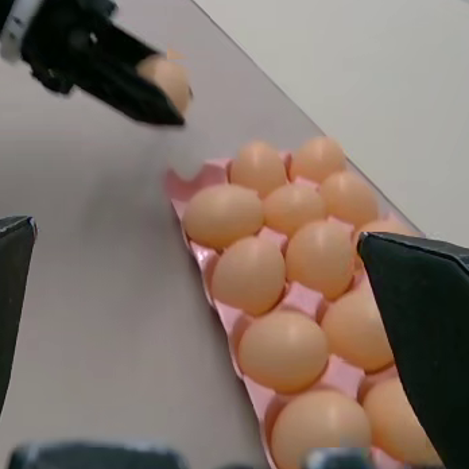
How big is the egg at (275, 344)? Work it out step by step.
Physical size ≈ 4.1 cm
Edges: (248, 326), (320, 374)
Size in the image = √((320 - 248)² + (374 - 326)²) = 87 px
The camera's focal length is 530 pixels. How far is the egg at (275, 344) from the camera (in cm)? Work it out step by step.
Depth = focal length × physical size / size in the image = 530 × 4.1 / 87 = 25.0 cm
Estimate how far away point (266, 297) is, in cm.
29.1
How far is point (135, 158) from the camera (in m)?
0.43
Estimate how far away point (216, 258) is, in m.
0.32
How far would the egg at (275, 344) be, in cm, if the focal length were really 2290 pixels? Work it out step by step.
Depth = focal length × physical size / size in the image = 2290 × 4.1 / 87 = 107.9 cm
